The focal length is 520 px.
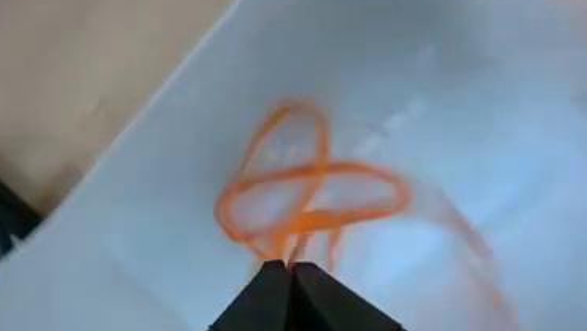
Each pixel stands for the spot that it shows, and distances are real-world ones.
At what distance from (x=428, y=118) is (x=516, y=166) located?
3.8 cm

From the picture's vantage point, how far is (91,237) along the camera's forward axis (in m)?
0.230

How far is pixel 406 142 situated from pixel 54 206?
0.164m

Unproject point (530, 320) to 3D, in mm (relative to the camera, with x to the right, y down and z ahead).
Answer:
(103, 68, 232)

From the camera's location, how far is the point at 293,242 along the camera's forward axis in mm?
220

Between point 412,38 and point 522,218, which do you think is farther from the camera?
point 522,218

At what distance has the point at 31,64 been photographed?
0.709 ft

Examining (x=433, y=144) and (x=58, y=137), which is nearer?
(x=433, y=144)

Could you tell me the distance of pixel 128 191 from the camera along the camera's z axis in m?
0.224

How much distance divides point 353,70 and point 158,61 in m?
0.079

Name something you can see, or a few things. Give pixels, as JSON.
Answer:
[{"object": "thin orange rubber band", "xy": [290, 241]}]

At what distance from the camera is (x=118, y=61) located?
0.211 m

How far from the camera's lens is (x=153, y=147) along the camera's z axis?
0.218 metres

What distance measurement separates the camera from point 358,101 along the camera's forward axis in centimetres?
20.4

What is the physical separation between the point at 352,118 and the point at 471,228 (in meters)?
0.068

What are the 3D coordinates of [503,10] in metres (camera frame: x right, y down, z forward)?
(0.072, -0.053, 0.188)

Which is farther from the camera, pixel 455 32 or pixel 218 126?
pixel 218 126

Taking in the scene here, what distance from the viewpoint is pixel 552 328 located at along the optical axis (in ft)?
0.762
